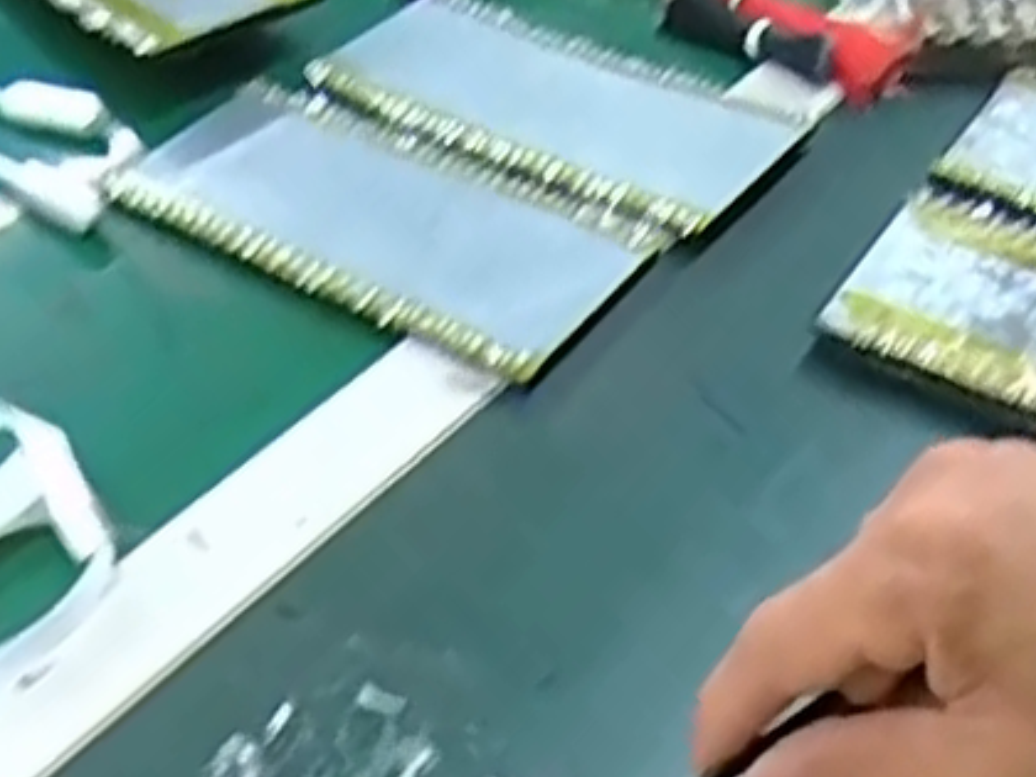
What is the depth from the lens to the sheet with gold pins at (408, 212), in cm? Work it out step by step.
Edge pixels: (178, 133), (591, 320)
Actual size parallel to the image plane: about 16.7 cm
Apparent size = sqrt((591 - 178)^2 + (320 - 133)^2) = 453 px
Focal length: about 1490 px
Depth = focal length * actual size / apparent size = 1490 * 16.7 / 453 = 54.9 cm
